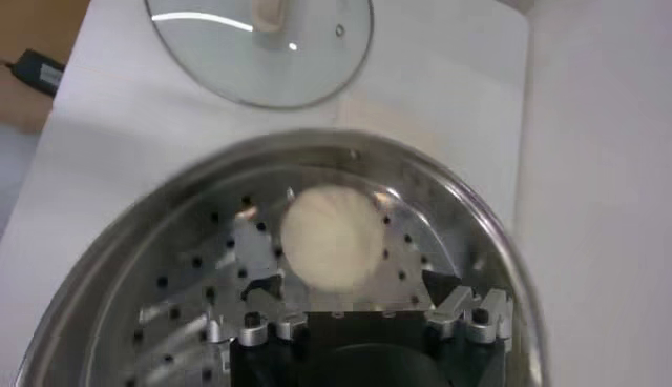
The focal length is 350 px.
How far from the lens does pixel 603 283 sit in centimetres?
39.6

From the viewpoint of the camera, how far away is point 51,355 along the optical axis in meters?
0.155

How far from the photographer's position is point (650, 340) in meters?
0.346

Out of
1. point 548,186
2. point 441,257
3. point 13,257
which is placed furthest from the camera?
point 548,186

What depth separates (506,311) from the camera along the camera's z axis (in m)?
0.169

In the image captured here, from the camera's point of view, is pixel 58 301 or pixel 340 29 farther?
pixel 340 29

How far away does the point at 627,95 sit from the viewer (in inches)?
16.56

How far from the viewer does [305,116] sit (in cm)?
43.6

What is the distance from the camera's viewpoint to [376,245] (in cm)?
25.4

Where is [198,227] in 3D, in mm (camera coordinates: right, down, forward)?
(-98, 19, 242)

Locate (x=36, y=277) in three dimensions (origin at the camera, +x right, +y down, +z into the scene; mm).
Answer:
(-293, 75, 332)

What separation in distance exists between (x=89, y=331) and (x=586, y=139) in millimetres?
562

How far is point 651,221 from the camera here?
36.8 cm

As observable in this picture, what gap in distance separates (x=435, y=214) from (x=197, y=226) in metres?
0.172

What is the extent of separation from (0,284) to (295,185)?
1.004ft

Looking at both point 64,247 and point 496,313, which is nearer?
point 496,313

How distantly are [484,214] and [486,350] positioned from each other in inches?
4.29

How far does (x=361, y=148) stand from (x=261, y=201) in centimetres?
9.1

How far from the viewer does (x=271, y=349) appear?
0.146 metres

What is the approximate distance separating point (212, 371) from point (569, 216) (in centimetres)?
45.7

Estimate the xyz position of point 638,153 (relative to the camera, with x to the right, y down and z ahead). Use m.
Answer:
(0.345, -0.054, 0.394)

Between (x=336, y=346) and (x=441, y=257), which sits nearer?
(x=336, y=346)

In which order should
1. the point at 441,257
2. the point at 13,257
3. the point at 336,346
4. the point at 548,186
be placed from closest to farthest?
the point at 336,346, the point at 441,257, the point at 13,257, the point at 548,186
